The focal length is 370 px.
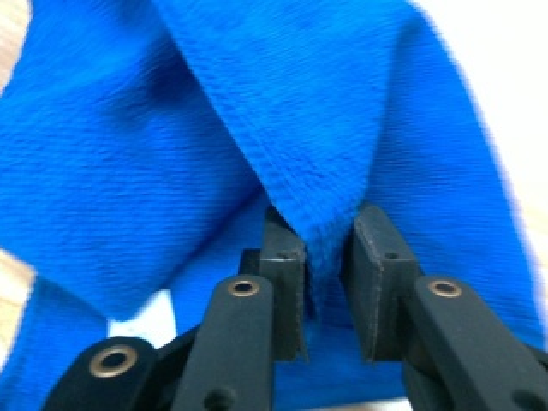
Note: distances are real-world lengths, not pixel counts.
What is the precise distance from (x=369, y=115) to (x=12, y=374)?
0.379 ft

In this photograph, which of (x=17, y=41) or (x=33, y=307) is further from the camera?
(x=17, y=41)

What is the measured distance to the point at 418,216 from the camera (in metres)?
0.11

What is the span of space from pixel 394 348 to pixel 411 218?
0.05 meters

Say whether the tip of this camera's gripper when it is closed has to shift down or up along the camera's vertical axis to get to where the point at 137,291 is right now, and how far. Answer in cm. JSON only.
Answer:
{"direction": "down", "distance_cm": 1.7}

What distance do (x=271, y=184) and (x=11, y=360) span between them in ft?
0.27

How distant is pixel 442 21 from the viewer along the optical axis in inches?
7.94

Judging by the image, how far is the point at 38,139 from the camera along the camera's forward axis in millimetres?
111

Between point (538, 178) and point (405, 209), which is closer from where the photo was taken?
point (405, 209)

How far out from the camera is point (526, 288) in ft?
0.30

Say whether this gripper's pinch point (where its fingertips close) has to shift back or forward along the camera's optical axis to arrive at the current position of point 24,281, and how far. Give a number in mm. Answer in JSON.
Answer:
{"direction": "forward", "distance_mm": 28}

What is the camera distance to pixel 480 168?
0.359ft

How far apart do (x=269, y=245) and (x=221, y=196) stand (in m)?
0.04

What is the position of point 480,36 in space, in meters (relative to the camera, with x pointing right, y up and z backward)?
(0.109, 0.089, -0.191)

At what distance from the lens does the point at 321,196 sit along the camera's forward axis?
8.7 cm

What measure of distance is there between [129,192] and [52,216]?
19 mm

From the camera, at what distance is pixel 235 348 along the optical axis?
0.176 ft

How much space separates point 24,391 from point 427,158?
0.13 metres

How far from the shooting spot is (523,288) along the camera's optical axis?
0.09 m

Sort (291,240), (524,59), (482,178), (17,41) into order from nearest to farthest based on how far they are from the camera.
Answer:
(291,240)
(482,178)
(524,59)
(17,41)

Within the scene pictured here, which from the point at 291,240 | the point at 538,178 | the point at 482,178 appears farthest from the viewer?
the point at 538,178

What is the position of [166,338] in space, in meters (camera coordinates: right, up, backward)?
(-0.029, -0.036, -0.101)

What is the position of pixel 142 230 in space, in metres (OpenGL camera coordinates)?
(-0.035, -0.007, -0.101)

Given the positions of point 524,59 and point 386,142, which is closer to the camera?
point 386,142

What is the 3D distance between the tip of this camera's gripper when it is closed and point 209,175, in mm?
36

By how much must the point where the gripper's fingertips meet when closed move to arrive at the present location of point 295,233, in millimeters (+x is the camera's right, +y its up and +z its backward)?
(-8, 0, 28)

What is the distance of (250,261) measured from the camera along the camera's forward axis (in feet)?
0.28
